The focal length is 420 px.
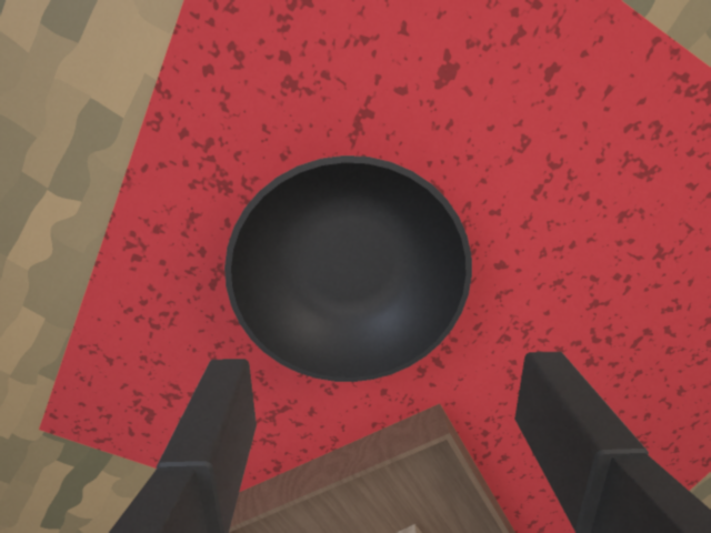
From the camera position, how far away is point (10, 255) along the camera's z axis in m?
0.22

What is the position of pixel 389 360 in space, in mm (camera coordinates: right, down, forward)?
(18, 50, 224)

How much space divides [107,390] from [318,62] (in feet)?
0.73

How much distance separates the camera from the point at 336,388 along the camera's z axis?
0.26 meters

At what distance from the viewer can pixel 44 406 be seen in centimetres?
26.1

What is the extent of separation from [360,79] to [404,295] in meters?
0.11

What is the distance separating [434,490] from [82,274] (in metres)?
0.26

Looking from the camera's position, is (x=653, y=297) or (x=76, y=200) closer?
(x=76, y=200)

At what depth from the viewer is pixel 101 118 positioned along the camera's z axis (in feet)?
0.65

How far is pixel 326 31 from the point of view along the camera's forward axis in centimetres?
18.8

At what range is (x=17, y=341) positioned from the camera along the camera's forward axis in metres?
0.24

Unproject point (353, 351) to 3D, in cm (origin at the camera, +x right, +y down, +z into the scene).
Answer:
(-0.1, 4.6, 23.1)

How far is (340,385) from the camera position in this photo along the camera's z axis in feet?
0.86

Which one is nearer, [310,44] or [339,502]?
[310,44]

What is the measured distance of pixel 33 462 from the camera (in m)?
0.28

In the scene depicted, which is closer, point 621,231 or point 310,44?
point 310,44

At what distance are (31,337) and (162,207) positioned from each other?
0.12 m
